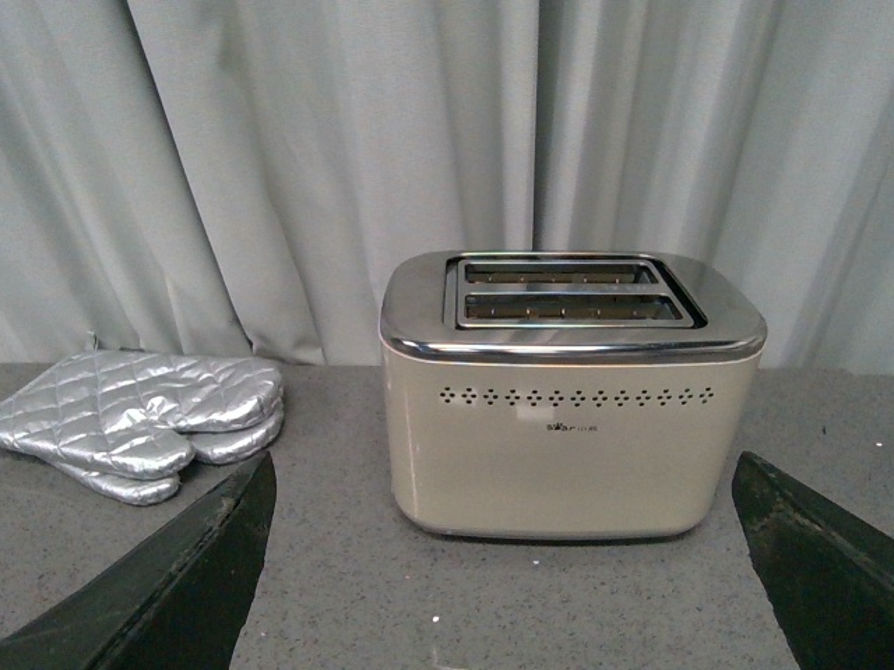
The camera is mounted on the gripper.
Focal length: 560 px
Q1. Straight-line distance, gripper fingertips to the toaster? Use centimeters. No need to be exact. Say it as you would aloud.
A1. Twenty-four centimetres.

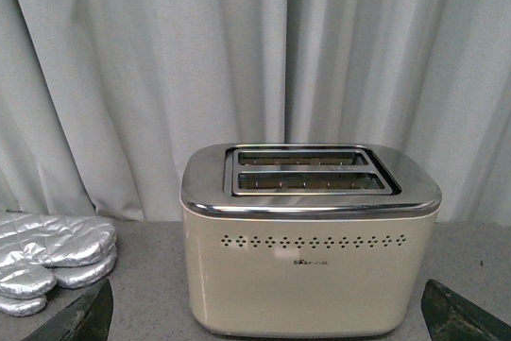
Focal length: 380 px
Q2. Straight-line distance, gripper fingertips to the toaster? Use centimeters. No need to be exact. Say it as you would aloud.
A2. Twenty-four centimetres.

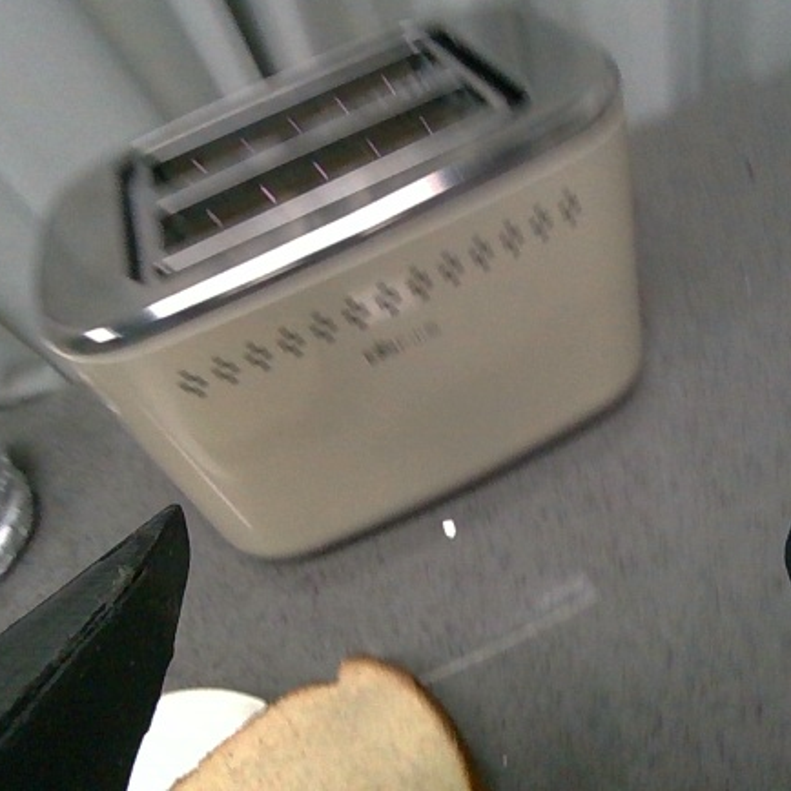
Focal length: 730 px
Q3. Straight-line distance, gripper fingertips to the bread? Use centimeters. No need to be exact. Say it as you would aloud.
A3. Twenty-two centimetres.

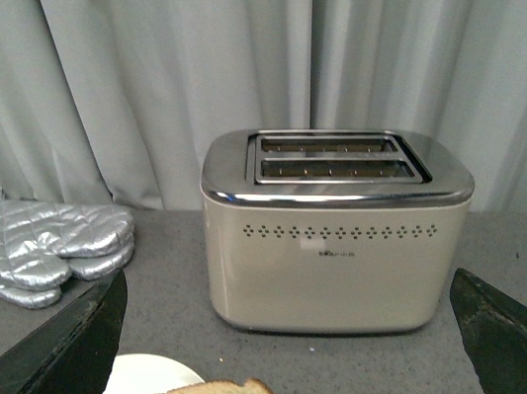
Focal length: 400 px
Q4. Straight-line distance, gripper fingertips to the toaster? Use centimeters. No need to be exact. Say it as you would aloud.
A4. Twenty-five centimetres.

